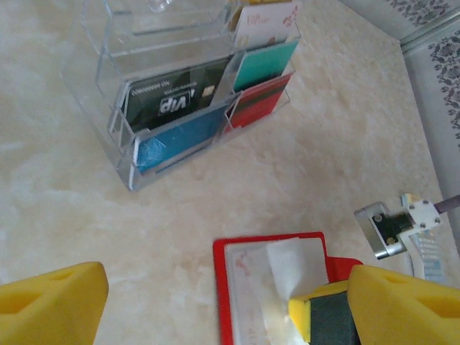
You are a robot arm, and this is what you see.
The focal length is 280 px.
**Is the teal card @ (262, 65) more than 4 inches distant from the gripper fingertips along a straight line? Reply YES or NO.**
YES

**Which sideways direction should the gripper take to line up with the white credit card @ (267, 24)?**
Right

